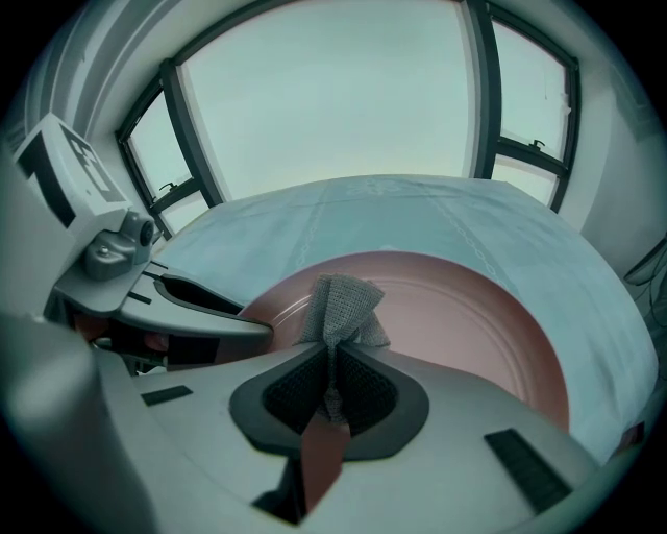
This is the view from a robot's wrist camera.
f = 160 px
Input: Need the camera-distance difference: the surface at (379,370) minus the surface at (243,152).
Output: About -68.5 centimeters
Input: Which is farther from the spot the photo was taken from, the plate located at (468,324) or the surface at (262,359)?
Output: The plate located at (468,324)
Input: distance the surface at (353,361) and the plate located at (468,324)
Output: About 10.3 centimeters
